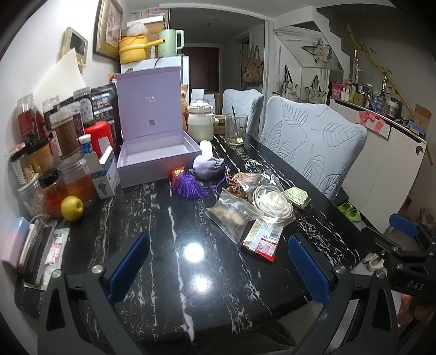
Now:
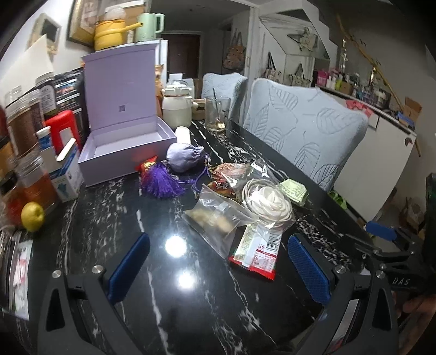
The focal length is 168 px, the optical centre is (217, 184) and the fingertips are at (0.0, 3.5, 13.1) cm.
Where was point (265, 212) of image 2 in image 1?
[270, 210]
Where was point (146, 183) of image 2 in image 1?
[176, 186]
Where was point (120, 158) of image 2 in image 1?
[153, 166]
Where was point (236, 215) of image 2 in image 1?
[246, 210]
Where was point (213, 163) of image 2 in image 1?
[231, 173]
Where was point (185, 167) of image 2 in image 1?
[209, 175]
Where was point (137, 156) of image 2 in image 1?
[168, 165]
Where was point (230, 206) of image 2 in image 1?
[242, 204]
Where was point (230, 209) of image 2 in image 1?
[242, 206]
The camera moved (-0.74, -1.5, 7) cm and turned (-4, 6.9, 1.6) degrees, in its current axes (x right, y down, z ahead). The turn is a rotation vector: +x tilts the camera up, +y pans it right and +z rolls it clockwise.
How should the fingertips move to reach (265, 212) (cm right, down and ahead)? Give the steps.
Same point in image 1: (270, 210)
Lens distortion: small
Corrected for the turn = (270, 210) rotated by (4, -6.9, -1.6) degrees = (249, 196)
Parallax in x = 249 - 265 = -16 px
Pixels from centre = 249 - 217 = 32 px
Depth = (focal length * move right - pixels from centre * move ahead) / parallax = (168 * (-0.74) - 32 * 7) / (-16) = (-124.32 - 224) / (-16) = -348.32 / (-16) = 21.8 cm
Right of the camera ~ 6.6 cm
Down from the camera ~ 3.6 cm
From the fingertips = (right, down, depth) - fingertips = (6.6, 3.6, 21.8) - (0.0, 3.5, 13.1) = (6.6, 0.1, 8.7) cm
Would the fingertips close on that exact spot? no
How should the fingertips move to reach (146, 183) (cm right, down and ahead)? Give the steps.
Same point in image 1: (176, 186)
Lens distortion: small
Corrected for the turn = (176, 186) rotated by (4, -6.9, -1.6) degrees = (154, 176)
Parallax in x = 154 - 146 = 8 px, too small to triangulate
Depth ~ 27.8 cm
Right of the camera ~ -12.5 cm
Down from the camera ~ -0.3 cm
From the fingertips = (right, down, depth) - fingertips = (-12.5, -0.3, 27.8) - (0.0, 3.5, 13.1) = (-12.5, -3.8, 14.7) cm
Would the fingertips close on that exact spot? no
